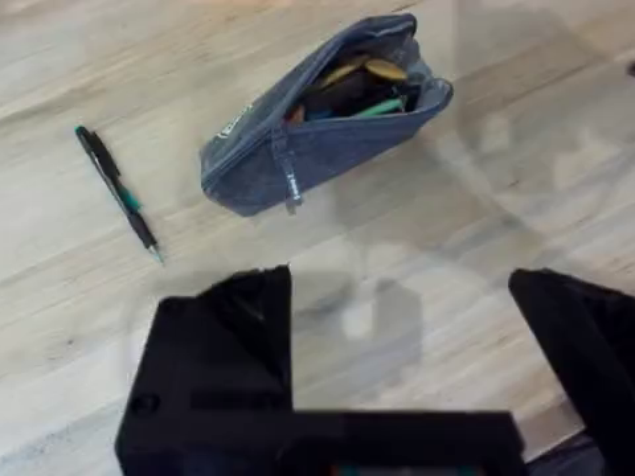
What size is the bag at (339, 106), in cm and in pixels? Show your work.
Actual size ≈ 23.5 cm
Edges: (203, 189), (420, 58)
Size in the image = √((420 − 203)² + (189 − 58)²) = 253 px
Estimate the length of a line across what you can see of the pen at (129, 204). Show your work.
Actual size ≈ 13.9 cm
Edges: (81, 126), (162, 258)
Size in the image = √((162 − 81)² + (258 − 126)²) = 155 px
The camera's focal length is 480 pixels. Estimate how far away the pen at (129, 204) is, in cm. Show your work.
Distance from the camera = focal length × actual size / size in the image = 480 × 13.9 / 155 = 43.0 cm
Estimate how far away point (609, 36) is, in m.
0.51
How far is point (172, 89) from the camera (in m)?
0.46
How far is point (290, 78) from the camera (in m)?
0.38
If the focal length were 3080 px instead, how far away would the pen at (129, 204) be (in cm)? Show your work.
Distance from the camera = focal length × actual size / size in the image = 3080 × 13.9 / 155 = 276.2 cm
